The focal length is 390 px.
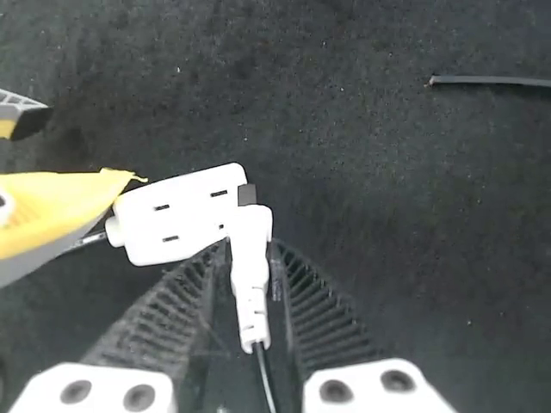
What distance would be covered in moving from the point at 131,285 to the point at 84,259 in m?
0.022

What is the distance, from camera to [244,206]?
13.0 centimetres

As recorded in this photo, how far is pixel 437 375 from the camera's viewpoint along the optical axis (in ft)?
0.522

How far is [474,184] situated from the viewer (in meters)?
0.153

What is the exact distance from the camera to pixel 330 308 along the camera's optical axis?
9.7 centimetres

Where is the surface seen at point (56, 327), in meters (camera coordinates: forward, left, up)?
(0.162, 0.089, -0.053)

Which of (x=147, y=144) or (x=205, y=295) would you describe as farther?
(x=147, y=144)

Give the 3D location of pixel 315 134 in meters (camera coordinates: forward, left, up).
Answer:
(0.154, -0.018, 0.026)

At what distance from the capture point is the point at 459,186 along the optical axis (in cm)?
15.3

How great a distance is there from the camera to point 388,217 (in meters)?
0.155

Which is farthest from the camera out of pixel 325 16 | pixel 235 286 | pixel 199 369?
pixel 325 16

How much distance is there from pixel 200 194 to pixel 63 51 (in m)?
0.079

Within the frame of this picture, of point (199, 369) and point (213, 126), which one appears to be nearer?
point (199, 369)

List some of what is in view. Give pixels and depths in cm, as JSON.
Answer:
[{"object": "outlet", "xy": [176, 224], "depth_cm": 14.6}]

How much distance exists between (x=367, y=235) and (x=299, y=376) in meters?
0.087

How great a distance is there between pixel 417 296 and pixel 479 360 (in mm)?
37

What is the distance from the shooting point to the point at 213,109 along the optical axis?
0.154 m

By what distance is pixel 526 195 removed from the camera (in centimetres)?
15.3
